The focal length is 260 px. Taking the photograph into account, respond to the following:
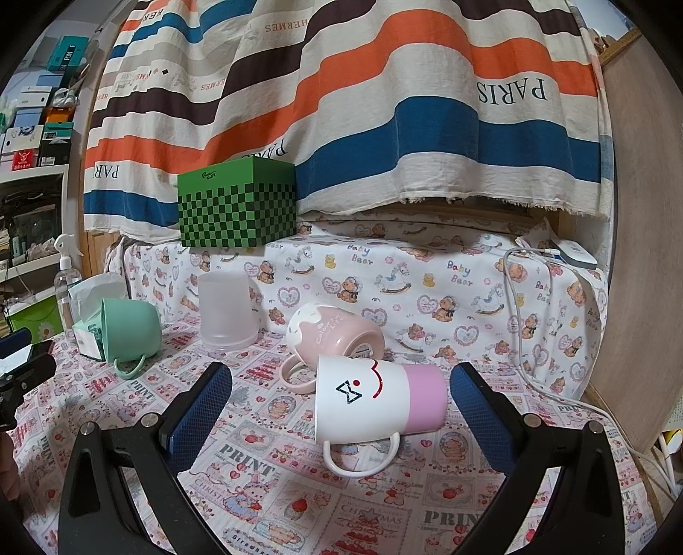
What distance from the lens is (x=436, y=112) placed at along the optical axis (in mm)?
209

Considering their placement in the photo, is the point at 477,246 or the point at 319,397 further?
the point at 477,246

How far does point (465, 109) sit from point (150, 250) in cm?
63.3

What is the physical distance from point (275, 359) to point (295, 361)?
3.0cm

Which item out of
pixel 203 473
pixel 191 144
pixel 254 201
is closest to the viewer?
pixel 203 473

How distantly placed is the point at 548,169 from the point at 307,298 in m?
0.386

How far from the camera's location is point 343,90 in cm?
29.3

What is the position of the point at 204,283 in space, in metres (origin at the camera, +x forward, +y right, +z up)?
(0.355, -0.205, 0.007)

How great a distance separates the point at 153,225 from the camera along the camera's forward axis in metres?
0.464

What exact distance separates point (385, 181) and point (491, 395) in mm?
302

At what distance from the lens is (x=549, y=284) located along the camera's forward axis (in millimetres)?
270

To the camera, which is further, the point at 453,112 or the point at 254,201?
the point at 254,201

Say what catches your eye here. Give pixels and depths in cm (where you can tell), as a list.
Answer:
- white-and-pink mug [376, 395]: 17.9 cm
- pink mug [337, 331]: 26.2 cm
- white cable [518, 342]

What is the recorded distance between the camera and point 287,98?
0.387 meters

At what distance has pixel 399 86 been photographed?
0.220 meters

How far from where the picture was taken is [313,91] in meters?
0.329

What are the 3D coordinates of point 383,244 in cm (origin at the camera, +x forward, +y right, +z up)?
(34.6, 5.6, 5.8)

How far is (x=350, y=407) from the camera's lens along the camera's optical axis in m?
0.171
